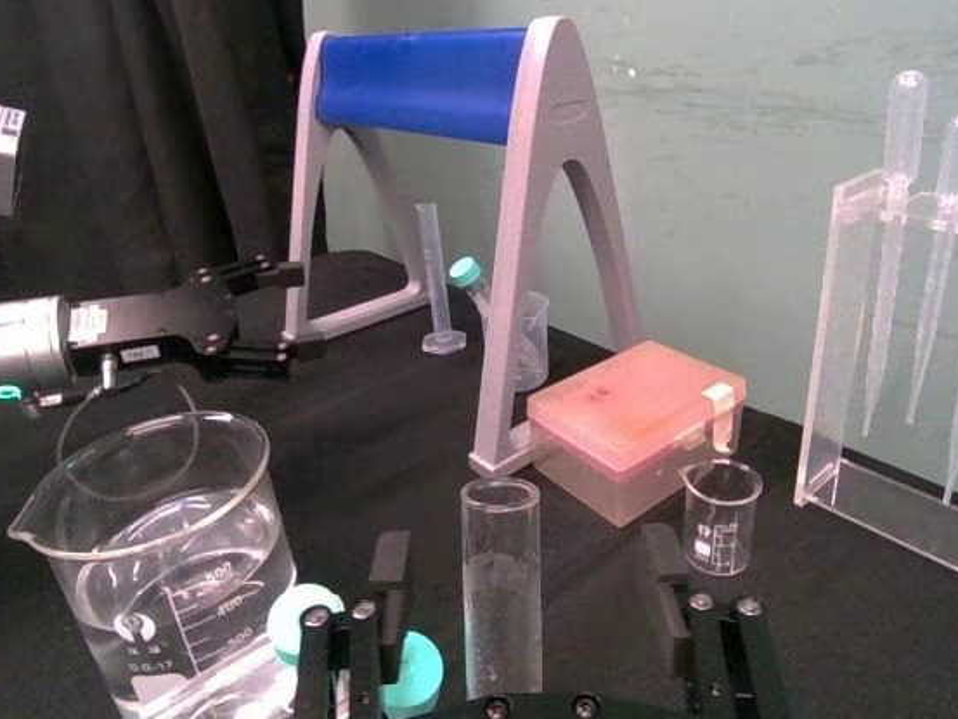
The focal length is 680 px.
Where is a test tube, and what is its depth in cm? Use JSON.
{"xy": [442, 342], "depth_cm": 62.4}
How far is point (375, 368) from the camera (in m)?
0.601
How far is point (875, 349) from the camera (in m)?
0.374
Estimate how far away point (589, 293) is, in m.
0.970
